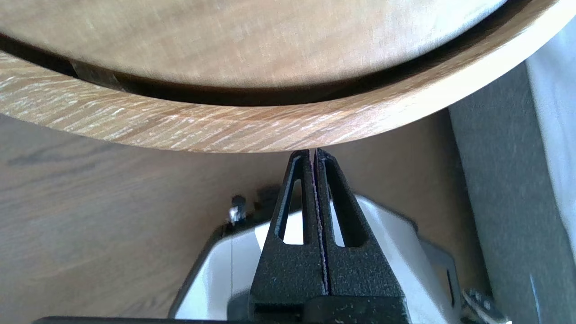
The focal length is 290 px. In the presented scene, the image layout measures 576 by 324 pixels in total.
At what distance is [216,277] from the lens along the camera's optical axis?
0.455 meters

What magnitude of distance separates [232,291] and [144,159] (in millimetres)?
370

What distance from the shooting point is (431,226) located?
83.8cm

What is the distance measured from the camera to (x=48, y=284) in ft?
2.103

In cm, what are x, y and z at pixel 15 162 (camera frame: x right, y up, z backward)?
(-55.9, -0.1, -60.2)

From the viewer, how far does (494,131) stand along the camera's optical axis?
1.773 ft

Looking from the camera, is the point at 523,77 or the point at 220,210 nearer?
the point at 523,77

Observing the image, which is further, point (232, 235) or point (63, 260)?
point (63, 260)

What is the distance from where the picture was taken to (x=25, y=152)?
60.4 cm

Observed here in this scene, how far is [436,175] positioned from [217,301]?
0.667 metres

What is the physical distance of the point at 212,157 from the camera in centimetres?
68.9

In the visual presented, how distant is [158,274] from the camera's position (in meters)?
0.692

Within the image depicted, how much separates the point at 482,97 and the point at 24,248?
97.2cm

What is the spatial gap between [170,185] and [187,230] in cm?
11.6

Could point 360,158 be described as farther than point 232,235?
Yes

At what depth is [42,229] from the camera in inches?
24.63

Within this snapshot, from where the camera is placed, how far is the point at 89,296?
664mm

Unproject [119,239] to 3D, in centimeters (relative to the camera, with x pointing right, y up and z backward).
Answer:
(-38.3, -17.6, -66.4)

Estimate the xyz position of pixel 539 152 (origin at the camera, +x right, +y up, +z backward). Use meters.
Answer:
(0.405, 0.015, -0.470)

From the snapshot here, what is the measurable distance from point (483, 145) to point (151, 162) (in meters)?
0.700

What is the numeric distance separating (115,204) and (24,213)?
0.572 ft
